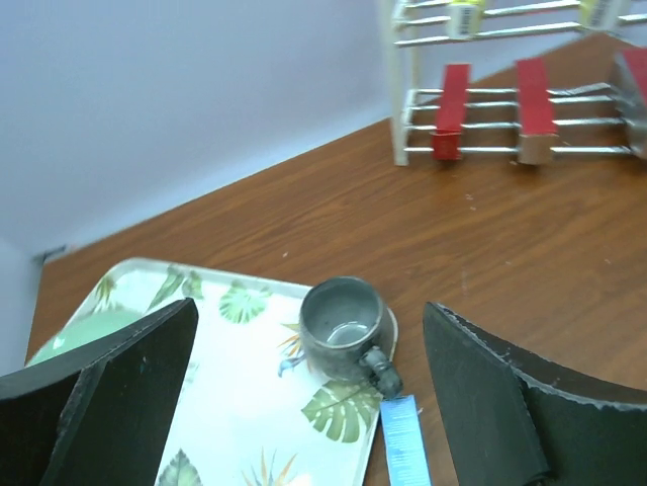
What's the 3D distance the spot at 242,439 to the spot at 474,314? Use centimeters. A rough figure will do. 28 cm
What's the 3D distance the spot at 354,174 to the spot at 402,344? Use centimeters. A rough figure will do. 30 cm
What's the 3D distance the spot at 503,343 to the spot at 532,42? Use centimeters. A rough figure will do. 84 cm
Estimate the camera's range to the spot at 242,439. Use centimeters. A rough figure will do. 40 cm
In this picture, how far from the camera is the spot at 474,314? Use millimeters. 442 mm
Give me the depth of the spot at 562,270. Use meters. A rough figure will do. 0.45 m
